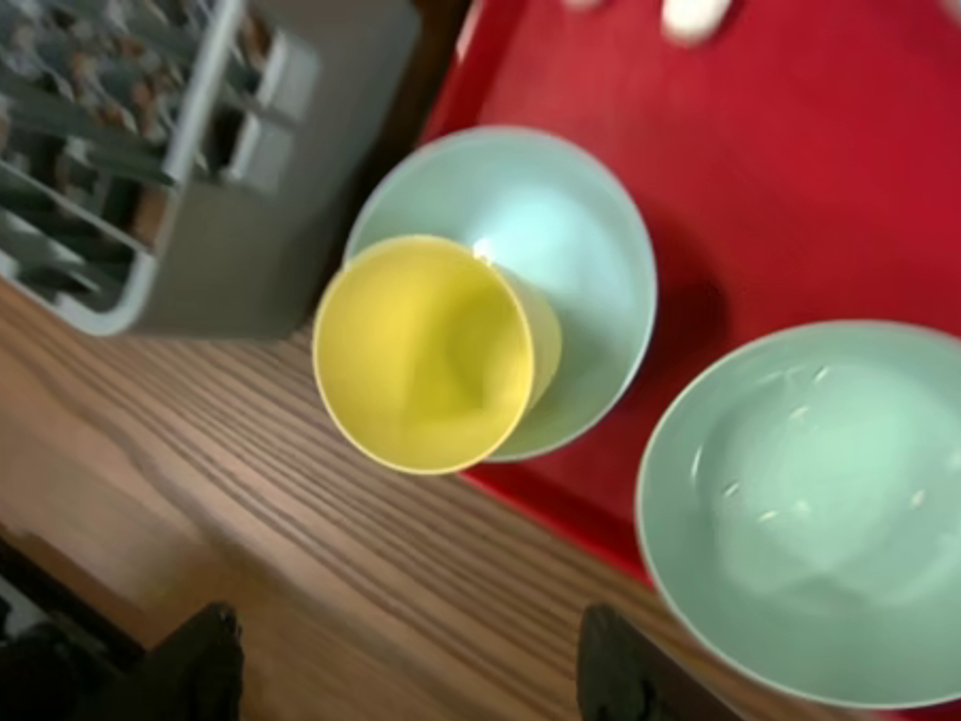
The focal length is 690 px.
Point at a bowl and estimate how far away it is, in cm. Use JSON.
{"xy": [866, 500], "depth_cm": 24.4}
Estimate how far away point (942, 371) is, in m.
0.210
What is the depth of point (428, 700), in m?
0.328
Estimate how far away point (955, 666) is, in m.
0.204
